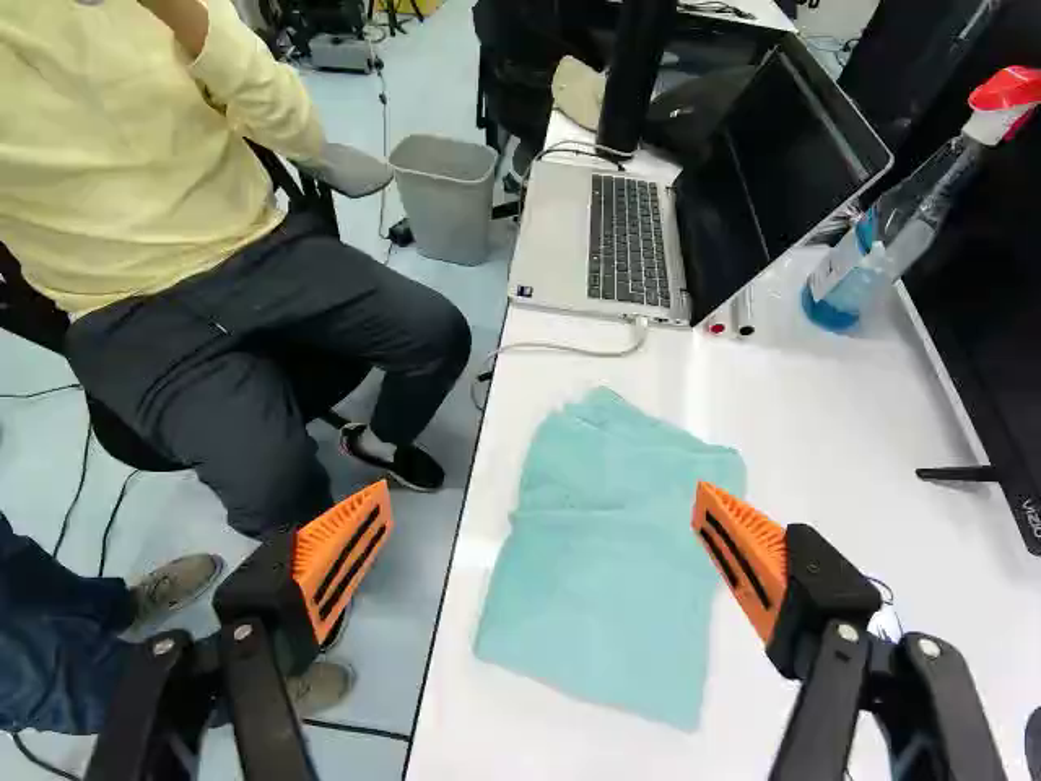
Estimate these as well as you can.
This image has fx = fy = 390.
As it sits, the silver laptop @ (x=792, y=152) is 206 millimetres tall.
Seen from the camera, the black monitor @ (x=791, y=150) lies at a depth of 396 millimetres.
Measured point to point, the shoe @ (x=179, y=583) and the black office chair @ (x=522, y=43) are 1663 millimetres apart.
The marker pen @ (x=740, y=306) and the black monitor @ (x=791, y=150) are 165 millimetres apart.
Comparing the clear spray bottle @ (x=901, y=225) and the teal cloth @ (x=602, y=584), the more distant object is the clear spray bottle.
